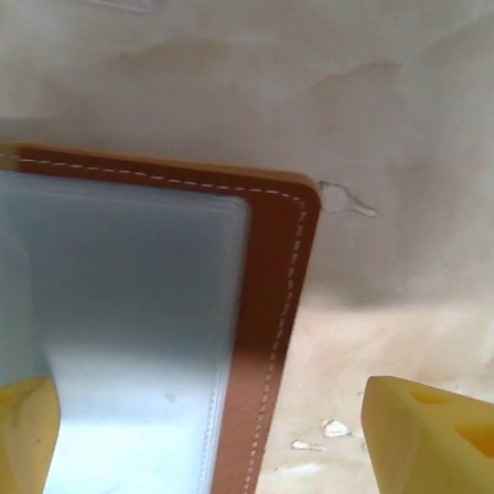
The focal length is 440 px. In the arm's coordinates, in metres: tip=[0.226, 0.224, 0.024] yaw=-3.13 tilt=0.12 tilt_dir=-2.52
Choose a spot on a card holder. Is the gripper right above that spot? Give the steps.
Card holder: at (269, 296)
Going straight down, the gripper lands at: (206, 364)
Offset right in the image ≈ 0.014 m
Offset up in the image ≈ 0.019 m
Image right, in the arm's axes = (cos(yaw), sin(yaw)) = (cos(-3.13), sin(-3.13)) = (-1.000, -0.012)
Image up, in the arm's axes = (-sin(yaw), cos(yaw)) = (0.012, -1.000)
Move = offset right × image right + offset up × image up = 0.014 × (-1.000, -0.012) + 0.019 × (0.012, -1.000) = (-0.014, -0.019) m
Target = tip + move = (0.226, 0.224) + (-0.014, -0.019) = (0.212, 0.205) m
Distance to move = √((-0.014)² + (-0.019)²) = 0.024 m
Lined up (within 0.02 m)? 0.024 ≥ 0.02, so no
